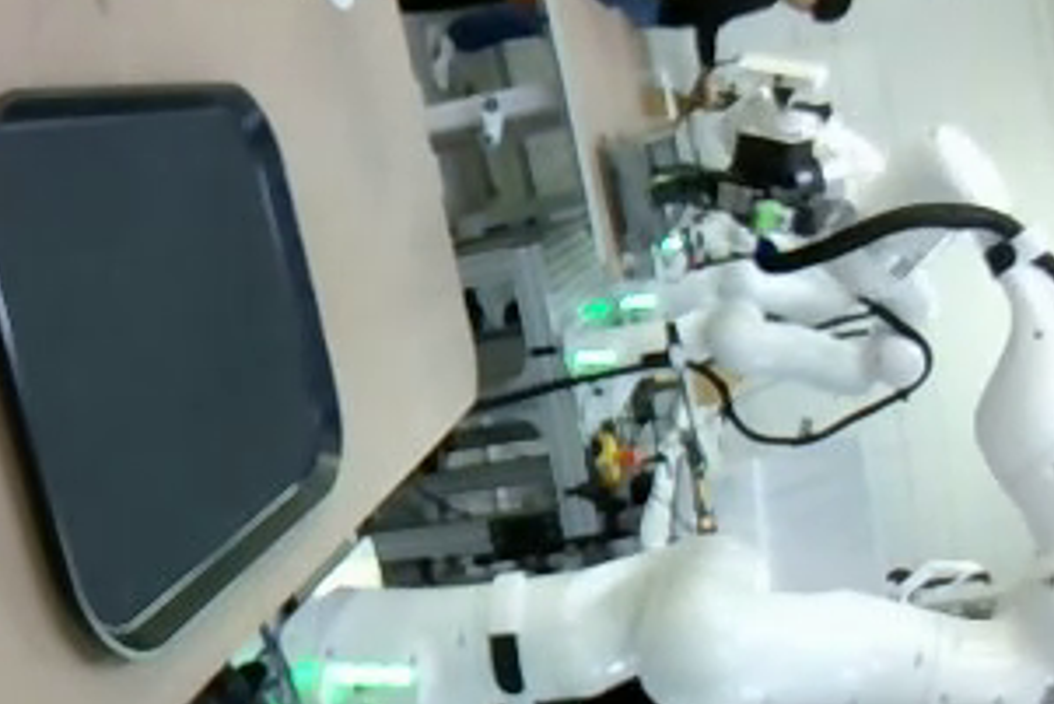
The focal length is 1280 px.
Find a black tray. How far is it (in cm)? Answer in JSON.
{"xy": [138, 264], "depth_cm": 63.9}
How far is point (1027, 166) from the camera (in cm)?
439.7
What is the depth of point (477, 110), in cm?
241.1
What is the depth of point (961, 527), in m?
4.290
